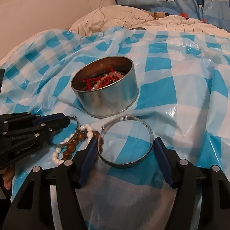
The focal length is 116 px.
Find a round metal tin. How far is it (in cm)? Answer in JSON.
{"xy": [106, 102], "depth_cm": 14.4}
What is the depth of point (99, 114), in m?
0.16
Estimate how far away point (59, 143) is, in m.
0.14
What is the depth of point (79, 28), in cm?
55.1
